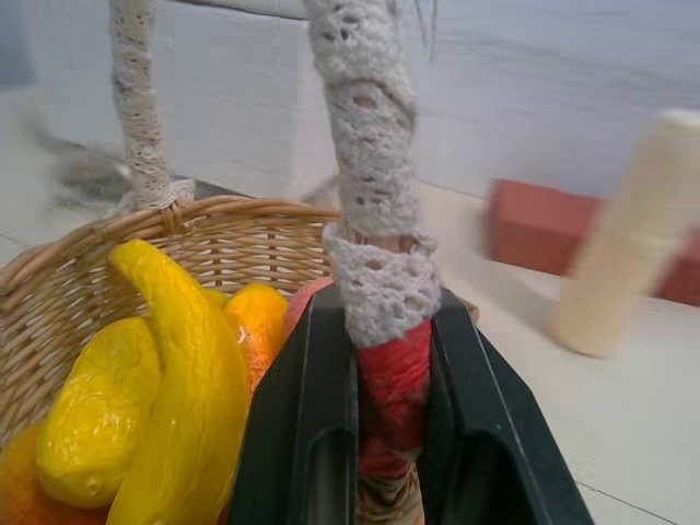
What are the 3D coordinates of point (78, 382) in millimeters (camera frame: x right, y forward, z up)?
(-98, 158, -44)

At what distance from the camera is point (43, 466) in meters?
0.138

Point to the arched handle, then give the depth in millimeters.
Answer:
(377, 220), 61 millimeters

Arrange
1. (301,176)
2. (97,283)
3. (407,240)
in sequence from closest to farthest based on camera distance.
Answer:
(407,240) < (97,283) < (301,176)

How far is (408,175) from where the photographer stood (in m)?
0.062

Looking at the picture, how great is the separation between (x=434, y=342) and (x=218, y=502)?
0.097m

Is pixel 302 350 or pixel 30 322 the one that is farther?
pixel 30 322

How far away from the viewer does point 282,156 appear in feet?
1.203

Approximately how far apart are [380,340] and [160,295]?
122 millimetres

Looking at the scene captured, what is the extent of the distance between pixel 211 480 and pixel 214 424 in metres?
0.015

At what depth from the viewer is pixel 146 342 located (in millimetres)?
170

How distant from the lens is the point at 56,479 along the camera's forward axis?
0.136 meters

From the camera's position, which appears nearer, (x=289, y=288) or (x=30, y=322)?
(x=30, y=322)

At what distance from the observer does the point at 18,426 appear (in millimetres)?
188

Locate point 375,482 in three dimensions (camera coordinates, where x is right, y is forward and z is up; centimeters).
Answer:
(0.6, 7.9, -4.0)

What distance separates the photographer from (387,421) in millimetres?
65

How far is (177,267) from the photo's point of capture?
17.2 cm

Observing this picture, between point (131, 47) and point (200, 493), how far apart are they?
0.156 m
